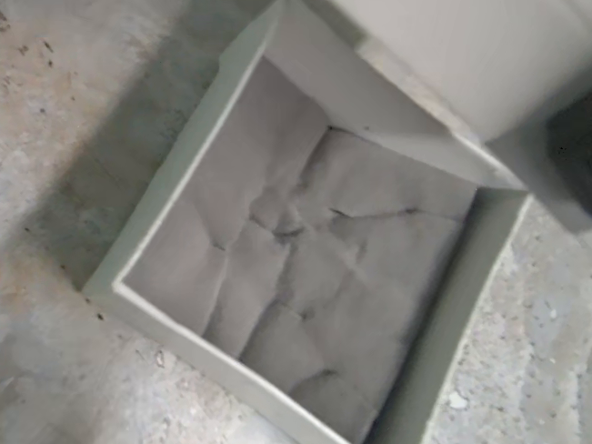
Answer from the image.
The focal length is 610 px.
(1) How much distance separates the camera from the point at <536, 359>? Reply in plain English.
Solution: Approximately 7.9 inches.
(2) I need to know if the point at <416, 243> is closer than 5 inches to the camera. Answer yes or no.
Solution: no
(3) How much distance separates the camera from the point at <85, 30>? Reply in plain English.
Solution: Maybe 5.8 inches.
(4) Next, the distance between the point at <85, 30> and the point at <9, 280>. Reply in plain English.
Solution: Best guess: 2.5 inches.
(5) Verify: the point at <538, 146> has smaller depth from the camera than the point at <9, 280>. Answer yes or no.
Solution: yes
